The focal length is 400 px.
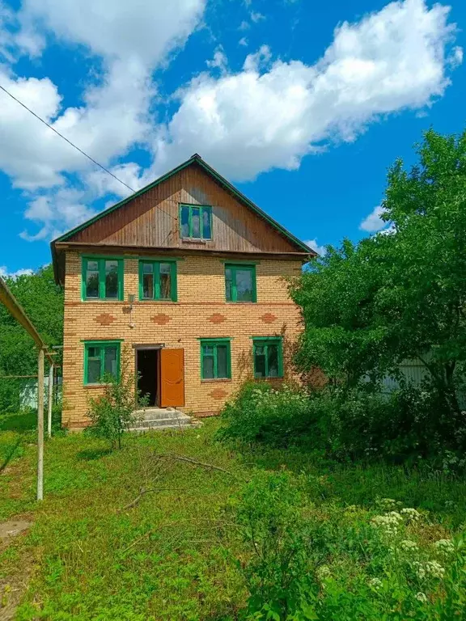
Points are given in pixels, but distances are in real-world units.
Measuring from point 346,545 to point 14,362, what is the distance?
2144cm

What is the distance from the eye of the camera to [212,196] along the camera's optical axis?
15.7 meters

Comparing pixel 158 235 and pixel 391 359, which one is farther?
pixel 158 235

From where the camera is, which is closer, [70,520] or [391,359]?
[70,520]

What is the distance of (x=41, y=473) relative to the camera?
6641mm

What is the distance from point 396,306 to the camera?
7.77 metres

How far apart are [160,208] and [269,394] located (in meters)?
7.92

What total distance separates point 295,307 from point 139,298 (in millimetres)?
6175

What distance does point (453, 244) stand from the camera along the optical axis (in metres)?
6.31

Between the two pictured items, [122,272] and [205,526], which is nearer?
[205,526]

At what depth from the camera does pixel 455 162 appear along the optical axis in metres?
15.7

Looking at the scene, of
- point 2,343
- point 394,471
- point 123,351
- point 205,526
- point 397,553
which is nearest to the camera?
point 397,553

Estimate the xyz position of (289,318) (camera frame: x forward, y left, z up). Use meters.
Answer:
(16.08, -2.27, -0.31)

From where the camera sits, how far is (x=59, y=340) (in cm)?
2759

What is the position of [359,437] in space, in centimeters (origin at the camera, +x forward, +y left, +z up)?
(865, -275, -276)

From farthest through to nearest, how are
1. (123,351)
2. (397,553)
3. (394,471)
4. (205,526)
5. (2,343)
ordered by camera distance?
(2,343) > (123,351) > (394,471) > (205,526) > (397,553)

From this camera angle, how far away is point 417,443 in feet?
25.3

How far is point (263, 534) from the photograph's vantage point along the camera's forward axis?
3.70 meters

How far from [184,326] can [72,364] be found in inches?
157

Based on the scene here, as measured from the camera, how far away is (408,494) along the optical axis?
5984 mm

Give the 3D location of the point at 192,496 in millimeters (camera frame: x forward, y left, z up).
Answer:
(6395, 643, -2992)

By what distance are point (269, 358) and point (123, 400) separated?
686 cm

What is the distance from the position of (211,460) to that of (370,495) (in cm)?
355
